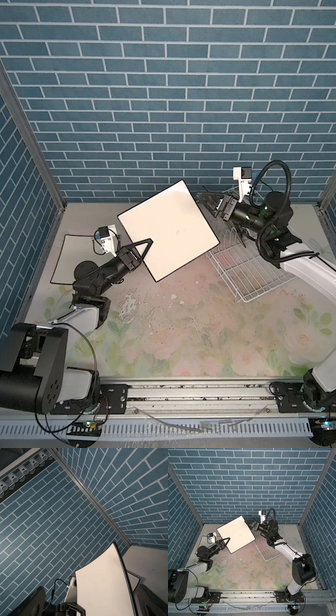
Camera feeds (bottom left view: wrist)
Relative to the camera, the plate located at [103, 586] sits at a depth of 17 cm.
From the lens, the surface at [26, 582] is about 63 cm away.
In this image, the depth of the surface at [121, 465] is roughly 39 cm.
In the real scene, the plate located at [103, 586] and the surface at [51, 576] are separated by 59 cm, point to point.
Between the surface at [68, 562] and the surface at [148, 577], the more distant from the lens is the surface at [68, 562].
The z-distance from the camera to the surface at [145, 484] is 37 cm.
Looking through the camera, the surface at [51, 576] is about 67 cm away.
